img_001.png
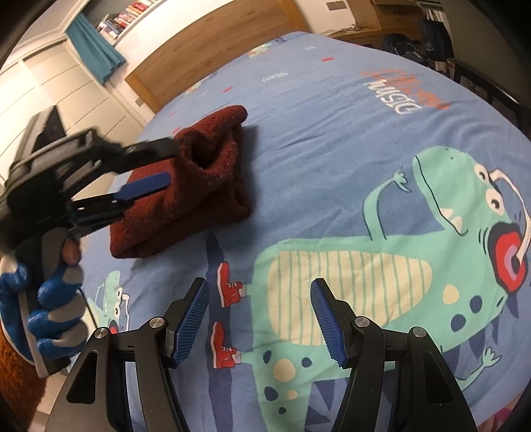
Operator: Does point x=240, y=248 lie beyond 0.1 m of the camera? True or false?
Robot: true
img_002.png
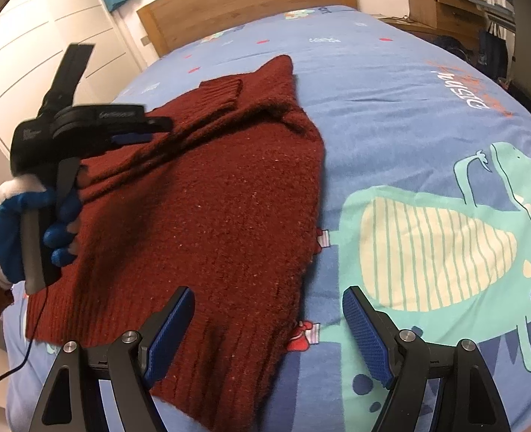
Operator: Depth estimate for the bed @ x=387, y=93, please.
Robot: About 0.236 m.
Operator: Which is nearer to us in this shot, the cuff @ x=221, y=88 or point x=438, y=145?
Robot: Point x=438, y=145 is nearer.
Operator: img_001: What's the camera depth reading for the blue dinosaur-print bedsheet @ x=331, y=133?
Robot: Looks like 0.233 m.
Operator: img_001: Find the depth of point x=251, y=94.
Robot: Roughly 0.473 m.
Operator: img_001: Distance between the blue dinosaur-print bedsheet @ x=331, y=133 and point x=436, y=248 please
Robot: 0.186 m or so.
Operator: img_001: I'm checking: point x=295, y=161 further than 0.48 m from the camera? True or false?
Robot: false
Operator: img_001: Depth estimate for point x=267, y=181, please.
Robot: The depth is 0.238 m.
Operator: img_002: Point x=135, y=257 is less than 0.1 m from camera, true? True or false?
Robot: false
